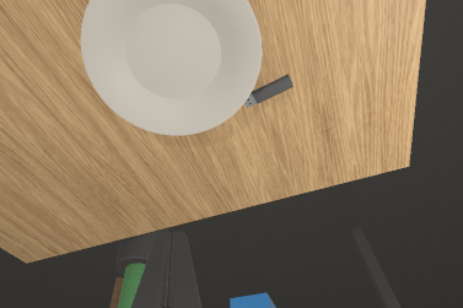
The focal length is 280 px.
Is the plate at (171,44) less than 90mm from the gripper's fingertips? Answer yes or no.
No
